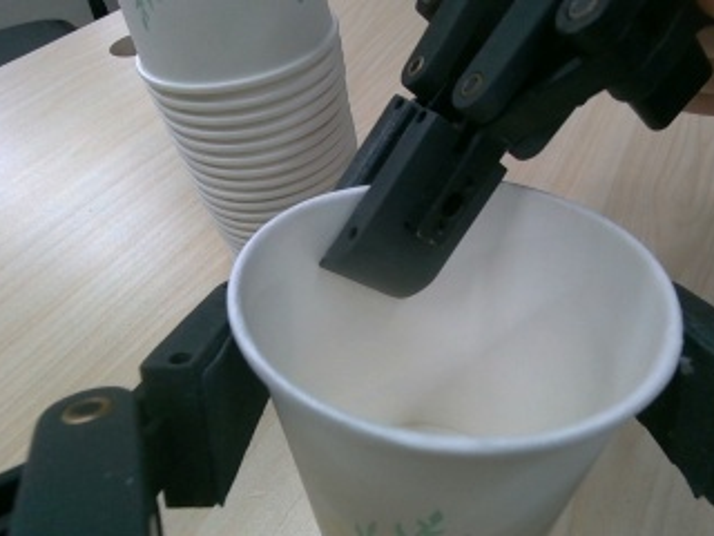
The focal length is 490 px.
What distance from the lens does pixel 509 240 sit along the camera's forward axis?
9.7cm

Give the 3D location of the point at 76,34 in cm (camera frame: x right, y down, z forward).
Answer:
(-25.8, -21.6, 46.7)

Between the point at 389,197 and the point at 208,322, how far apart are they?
41 millimetres

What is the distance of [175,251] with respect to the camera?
0.26 metres

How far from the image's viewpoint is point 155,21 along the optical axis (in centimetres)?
14.8

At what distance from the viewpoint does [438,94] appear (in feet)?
0.36

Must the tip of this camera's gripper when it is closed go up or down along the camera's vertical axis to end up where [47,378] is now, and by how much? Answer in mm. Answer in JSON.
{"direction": "down", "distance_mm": 39}

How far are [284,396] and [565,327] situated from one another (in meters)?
0.06

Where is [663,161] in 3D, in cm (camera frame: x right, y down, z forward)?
(17.2, -6.0, 25.8)

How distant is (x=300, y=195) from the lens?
0.19 meters

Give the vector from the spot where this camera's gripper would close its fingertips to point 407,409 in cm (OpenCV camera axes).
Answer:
(-0.5, 3.1, 1.8)

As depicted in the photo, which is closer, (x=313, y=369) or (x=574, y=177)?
(x=313, y=369)

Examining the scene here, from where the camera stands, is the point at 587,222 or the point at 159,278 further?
the point at 159,278

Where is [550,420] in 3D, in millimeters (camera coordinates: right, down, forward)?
(39, 31, 94)

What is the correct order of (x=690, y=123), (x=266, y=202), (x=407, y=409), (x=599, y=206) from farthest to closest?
(x=690, y=123) > (x=599, y=206) > (x=266, y=202) > (x=407, y=409)

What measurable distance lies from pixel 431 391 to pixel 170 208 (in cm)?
21.0

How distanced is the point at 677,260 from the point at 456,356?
0.16 meters

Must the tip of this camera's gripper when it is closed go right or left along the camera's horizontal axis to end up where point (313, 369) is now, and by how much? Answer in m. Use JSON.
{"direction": "left", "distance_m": 0.027}

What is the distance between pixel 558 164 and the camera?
10.50 inches

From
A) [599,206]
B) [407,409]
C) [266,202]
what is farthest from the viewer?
[599,206]

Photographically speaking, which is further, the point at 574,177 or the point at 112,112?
the point at 112,112

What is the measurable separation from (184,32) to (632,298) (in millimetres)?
141

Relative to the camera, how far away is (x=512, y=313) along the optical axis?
100 millimetres

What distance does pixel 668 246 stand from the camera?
8.58 inches

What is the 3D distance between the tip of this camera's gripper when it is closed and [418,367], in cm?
1.8

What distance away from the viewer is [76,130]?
0.35 metres

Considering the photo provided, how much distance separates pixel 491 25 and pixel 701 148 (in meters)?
0.23
